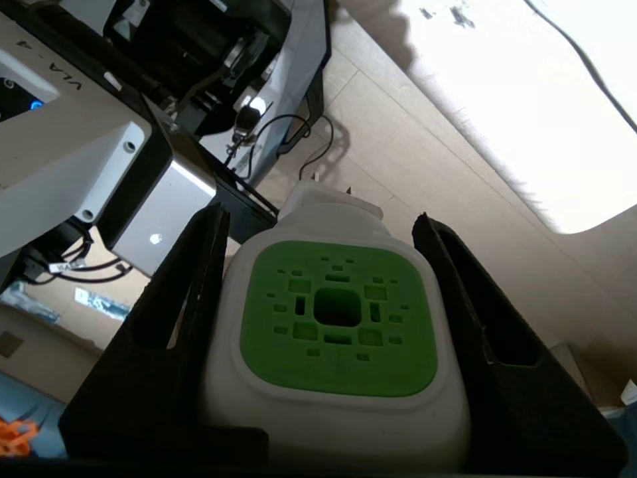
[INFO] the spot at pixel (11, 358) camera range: 167.7 centimeters.
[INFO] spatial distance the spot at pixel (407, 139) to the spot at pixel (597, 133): 74.8 centimeters.
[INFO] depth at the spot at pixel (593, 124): 33.2 centimeters.
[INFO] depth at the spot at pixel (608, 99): 32.2 centimeters.
